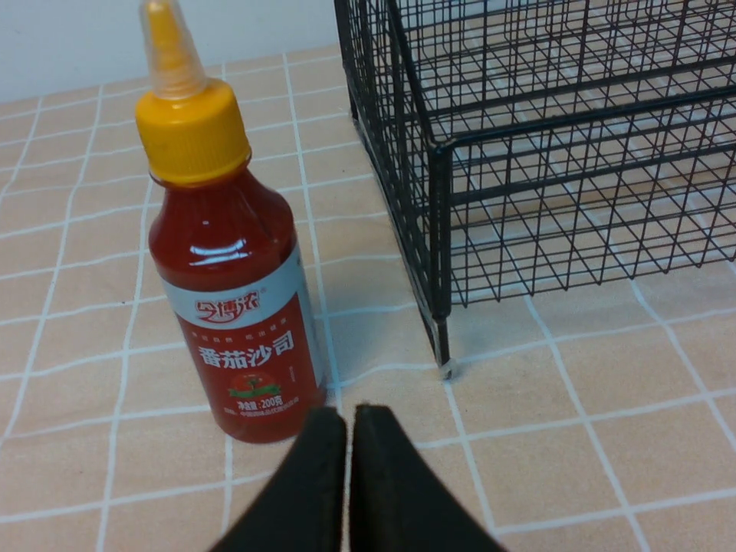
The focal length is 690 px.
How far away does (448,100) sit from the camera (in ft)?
1.54

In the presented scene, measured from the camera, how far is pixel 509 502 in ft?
0.84

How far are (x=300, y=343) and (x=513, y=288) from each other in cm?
12.4

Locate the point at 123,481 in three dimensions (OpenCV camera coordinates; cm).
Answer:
(-9.8, 8.3, 27.4)

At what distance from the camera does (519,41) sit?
1.687ft

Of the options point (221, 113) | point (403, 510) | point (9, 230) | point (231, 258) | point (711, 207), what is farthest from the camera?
point (9, 230)

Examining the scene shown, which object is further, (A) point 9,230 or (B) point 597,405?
(A) point 9,230

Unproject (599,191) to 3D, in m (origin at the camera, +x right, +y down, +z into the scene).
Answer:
(0.124, -0.045, 0.380)

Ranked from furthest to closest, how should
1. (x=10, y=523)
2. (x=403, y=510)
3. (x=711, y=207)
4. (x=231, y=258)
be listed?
1. (x=711, y=207)
2. (x=10, y=523)
3. (x=231, y=258)
4. (x=403, y=510)

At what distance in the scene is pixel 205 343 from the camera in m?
0.24

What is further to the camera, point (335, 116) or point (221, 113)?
point (335, 116)

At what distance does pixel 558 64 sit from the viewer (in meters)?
0.48

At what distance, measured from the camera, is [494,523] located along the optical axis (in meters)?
0.25

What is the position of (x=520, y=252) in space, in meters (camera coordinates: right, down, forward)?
(0.076, -0.012, 0.353)

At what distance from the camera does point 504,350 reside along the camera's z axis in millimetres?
308

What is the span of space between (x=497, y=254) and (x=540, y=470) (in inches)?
4.83

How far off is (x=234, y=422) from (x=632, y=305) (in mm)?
185

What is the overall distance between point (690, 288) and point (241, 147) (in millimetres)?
226

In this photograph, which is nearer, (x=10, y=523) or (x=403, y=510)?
(x=403, y=510)

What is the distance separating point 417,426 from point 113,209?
0.794 ft

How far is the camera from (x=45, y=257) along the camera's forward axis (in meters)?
0.39

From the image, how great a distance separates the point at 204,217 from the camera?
8.26 inches

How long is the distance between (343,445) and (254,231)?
0.13 meters
